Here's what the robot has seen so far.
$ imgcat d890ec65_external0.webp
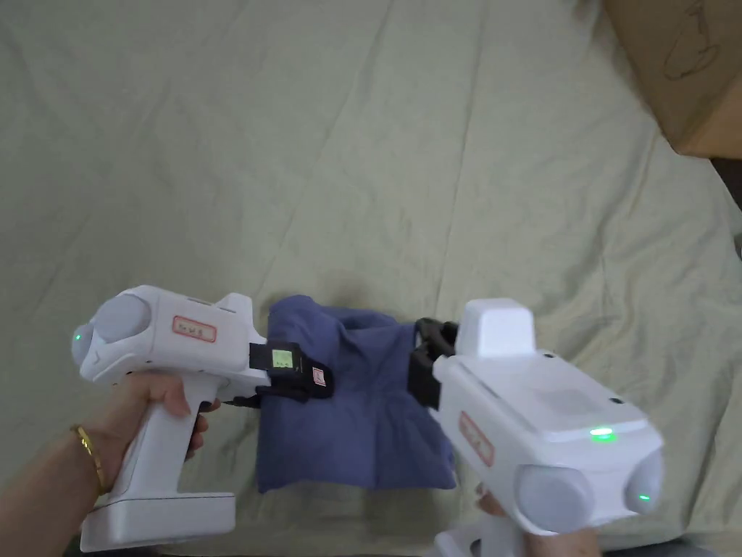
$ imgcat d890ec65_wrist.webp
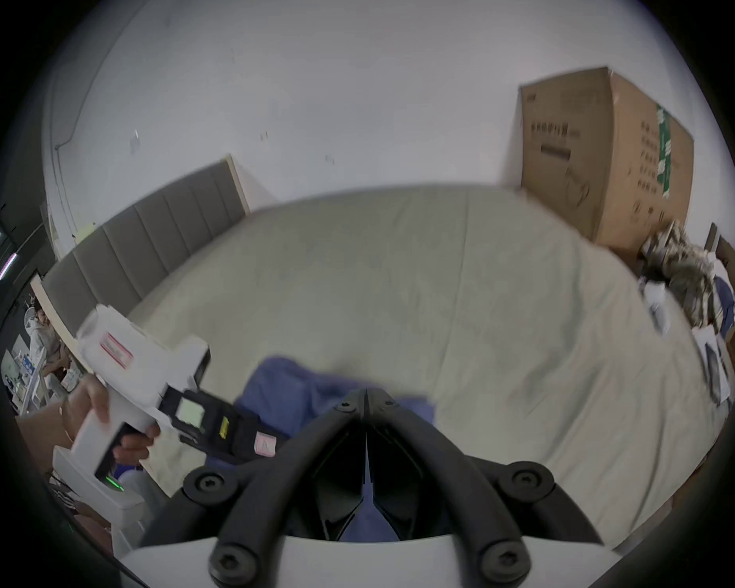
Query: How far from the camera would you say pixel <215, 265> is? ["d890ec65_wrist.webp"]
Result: around 60.4 cm
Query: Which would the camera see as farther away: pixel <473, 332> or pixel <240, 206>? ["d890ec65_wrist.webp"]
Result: pixel <240, 206>
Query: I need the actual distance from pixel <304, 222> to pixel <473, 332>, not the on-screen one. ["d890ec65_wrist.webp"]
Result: around 64.7 cm
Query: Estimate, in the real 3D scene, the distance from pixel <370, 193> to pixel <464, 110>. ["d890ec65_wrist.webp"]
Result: around 57.7 cm
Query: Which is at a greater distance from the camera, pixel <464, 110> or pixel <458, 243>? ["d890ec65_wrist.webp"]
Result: pixel <464, 110>
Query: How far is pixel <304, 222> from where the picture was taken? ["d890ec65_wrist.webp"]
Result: around 72.8 cm
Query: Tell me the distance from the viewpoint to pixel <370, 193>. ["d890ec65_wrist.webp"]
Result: around 91.8 cm
